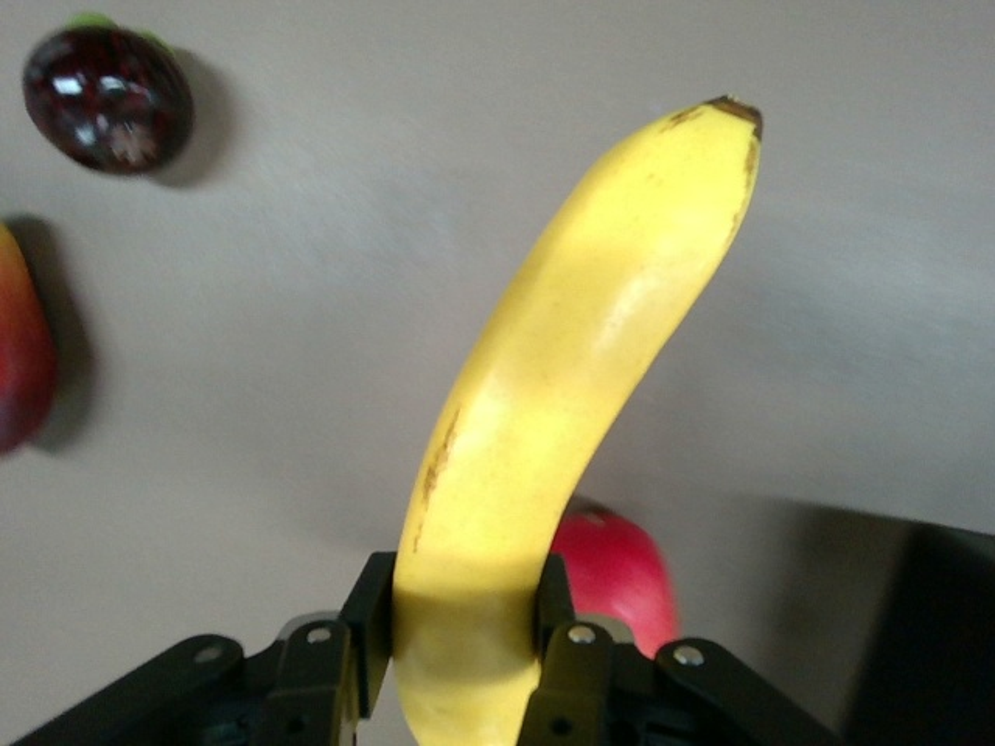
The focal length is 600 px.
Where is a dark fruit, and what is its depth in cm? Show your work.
Pixel: (104, 95)
Edge pixels: (82, 164), (135, 32)
Size in the image = sqrt((135 - 82)^2 + (164 - 32)^2) = 142 px
True size ≈ 5.8 cm
Distance = focal length * true size / size in the image = 600 * 5.8 / 142 = 24.5 cm
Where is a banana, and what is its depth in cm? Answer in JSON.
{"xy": [576, 359], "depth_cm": 12.6}
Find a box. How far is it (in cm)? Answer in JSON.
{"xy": [949, 651], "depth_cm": 25.5}
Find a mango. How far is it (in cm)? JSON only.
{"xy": [19, 366], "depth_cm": 27.6}
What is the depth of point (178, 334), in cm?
30.6
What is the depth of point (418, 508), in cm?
13.7
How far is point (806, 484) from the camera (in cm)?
29.5
